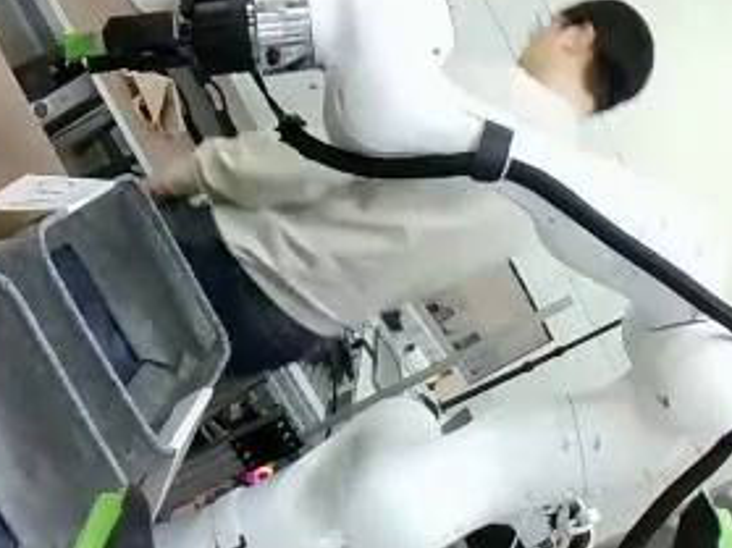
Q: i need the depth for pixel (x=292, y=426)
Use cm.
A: Its depth is about 215.2 centimetres.
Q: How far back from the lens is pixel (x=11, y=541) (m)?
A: 0.656 metres from the camera.
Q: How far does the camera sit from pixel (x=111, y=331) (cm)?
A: I'd estimate 98.0 centimetres.
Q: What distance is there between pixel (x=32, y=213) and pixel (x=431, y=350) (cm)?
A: Close to 230.8 centimetres.
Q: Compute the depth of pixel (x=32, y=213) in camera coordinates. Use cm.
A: Somewhere near 78.9 centimetres.
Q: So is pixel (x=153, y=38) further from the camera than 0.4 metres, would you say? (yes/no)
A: Yes.
